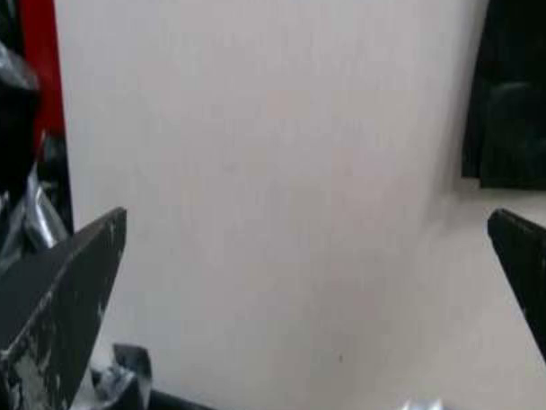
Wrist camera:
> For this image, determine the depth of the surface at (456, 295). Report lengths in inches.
19.2in
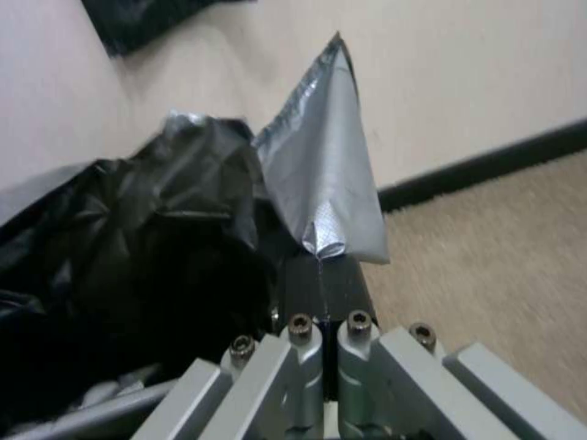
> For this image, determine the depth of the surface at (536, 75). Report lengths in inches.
21.2in
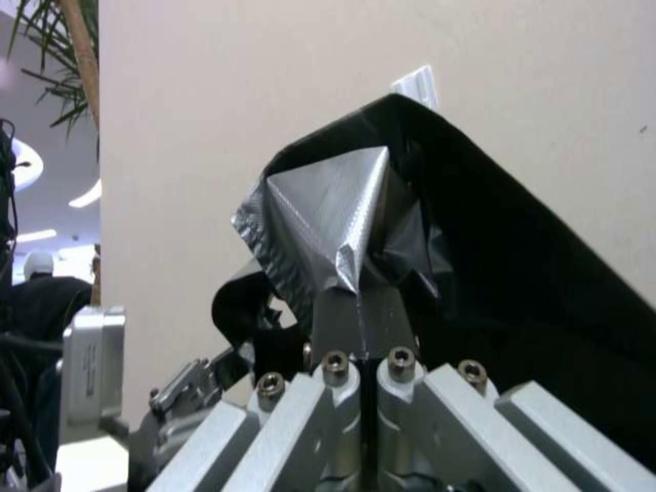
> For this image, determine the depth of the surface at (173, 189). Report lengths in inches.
19.8in
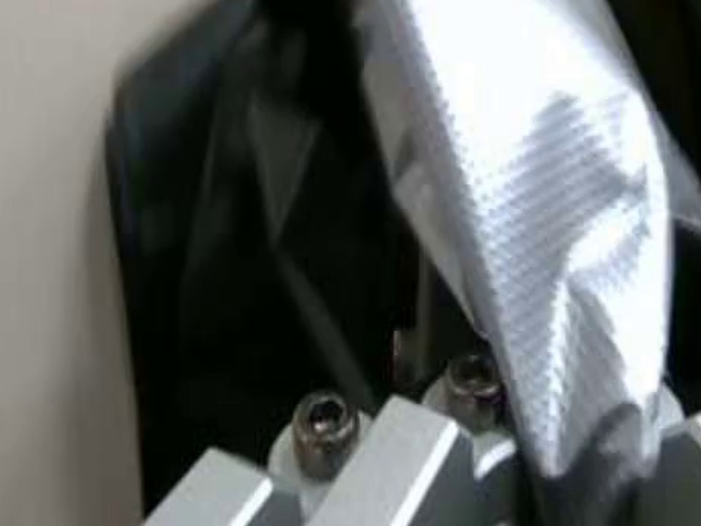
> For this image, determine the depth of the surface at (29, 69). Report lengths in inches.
10.7in
